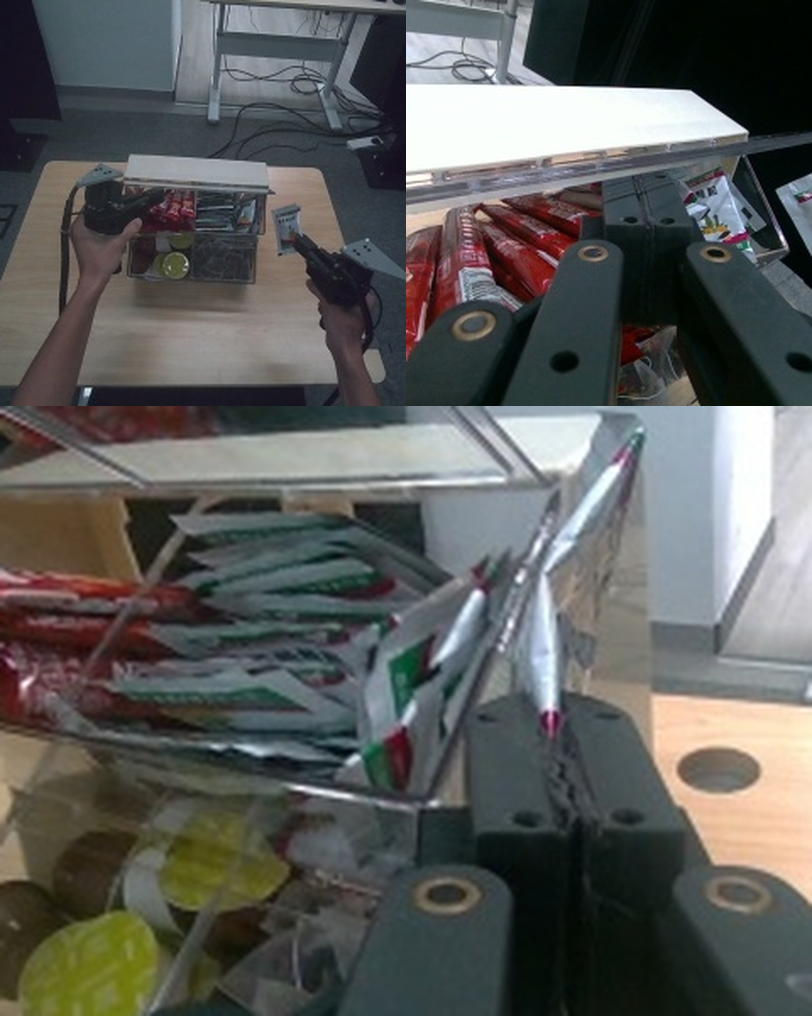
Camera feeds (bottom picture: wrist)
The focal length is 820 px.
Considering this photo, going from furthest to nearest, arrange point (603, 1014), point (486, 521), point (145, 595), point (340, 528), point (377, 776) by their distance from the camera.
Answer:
point (145, 595) → point (340, 528) → point (486, 521) → point (377, 776) → point (603, 1014)

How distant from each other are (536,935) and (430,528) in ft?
0.575

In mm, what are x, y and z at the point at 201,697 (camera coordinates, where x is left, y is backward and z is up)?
(58, -239, 4)

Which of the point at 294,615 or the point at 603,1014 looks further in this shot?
the point at 294,615

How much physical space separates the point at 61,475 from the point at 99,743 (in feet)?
0.438

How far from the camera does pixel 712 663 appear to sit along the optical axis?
1889 mm

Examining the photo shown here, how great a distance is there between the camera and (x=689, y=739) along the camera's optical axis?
528 mm

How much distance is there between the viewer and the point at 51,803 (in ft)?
1.230

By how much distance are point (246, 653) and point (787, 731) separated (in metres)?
0.388

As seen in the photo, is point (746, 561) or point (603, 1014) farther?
point (746, 561)

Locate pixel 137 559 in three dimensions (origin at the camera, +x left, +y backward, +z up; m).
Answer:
(0.129, -0.408, 0.074)

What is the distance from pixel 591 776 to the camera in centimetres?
8.8

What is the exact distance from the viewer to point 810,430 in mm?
3324

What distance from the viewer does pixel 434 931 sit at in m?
0.066

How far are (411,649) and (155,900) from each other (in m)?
0.192

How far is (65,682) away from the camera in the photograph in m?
0.248

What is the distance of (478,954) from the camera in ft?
0.204

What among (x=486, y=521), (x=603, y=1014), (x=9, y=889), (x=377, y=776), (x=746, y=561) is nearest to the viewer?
(x=603, y=1014)

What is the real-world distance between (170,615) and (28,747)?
6.0 centimetres

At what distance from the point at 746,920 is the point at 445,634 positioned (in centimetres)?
15.5

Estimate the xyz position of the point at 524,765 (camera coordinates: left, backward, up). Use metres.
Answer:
(-0.014, -0.093, -0.006)

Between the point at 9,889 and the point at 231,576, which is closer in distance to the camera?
the point at 231,576

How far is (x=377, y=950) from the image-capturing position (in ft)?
0.208
